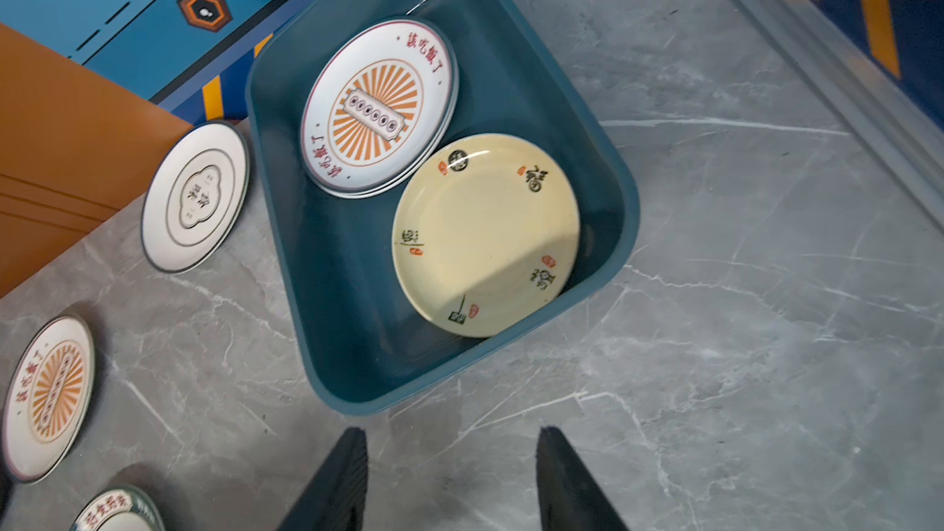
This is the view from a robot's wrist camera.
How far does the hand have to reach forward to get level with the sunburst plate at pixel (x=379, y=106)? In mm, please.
342 mm
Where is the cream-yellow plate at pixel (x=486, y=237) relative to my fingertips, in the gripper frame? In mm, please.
right 26 mm / down 71 mm / forward 227 mm
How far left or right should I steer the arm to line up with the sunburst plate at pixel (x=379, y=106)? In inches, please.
left 2.9 in
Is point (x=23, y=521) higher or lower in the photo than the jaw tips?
lower
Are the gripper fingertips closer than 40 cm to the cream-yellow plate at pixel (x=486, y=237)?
yes
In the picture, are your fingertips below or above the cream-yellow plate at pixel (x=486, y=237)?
below
